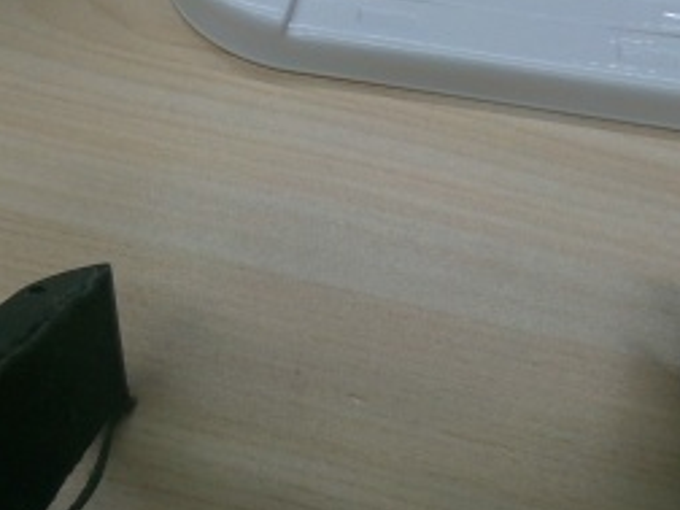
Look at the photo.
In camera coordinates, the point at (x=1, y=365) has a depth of 60 millimeters.
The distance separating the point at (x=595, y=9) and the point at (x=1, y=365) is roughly 131 millimeters.
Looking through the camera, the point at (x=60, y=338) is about 69 millimeters away.
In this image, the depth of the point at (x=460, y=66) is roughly 119 millimeters.
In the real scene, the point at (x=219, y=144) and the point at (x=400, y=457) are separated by 70 millimeters, point to point.
